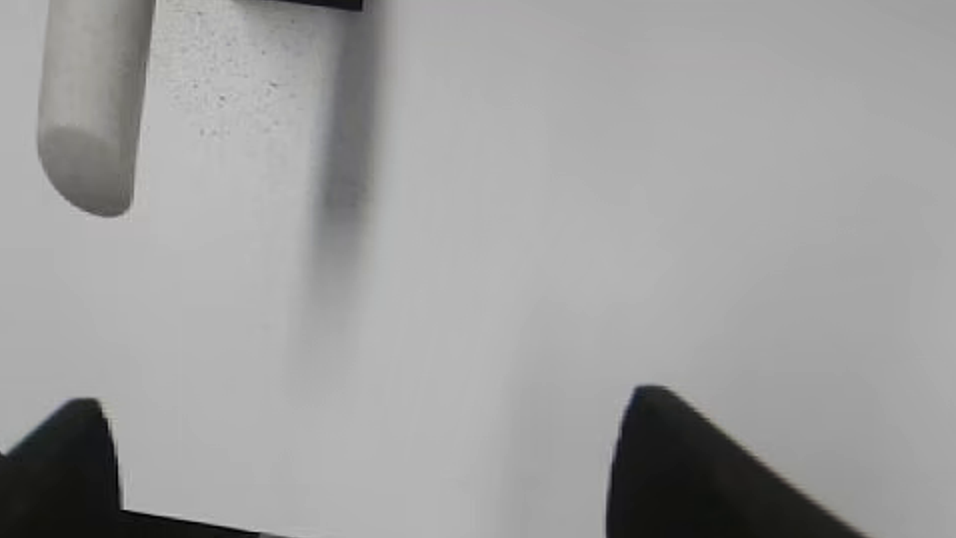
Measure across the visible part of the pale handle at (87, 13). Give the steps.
True size ≈ 2.1 cm
Edge pixels: (49, 9), (153, 21)
Apparent size = √((153 − 49)² + (21 − 9)²) = 105 px
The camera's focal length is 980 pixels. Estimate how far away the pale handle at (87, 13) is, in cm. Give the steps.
Distance from the camera = focal length × true size / apparent size = 980 × 2.1 / 105 = 19.6 cm
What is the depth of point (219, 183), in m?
0.35
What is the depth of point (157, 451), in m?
0.35
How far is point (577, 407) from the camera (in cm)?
34.0
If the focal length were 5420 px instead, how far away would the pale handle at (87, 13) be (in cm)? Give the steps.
Distance from the camera = focal length × true size / apparent size = 5420 × 2.1 / 105 = 108.4 cm
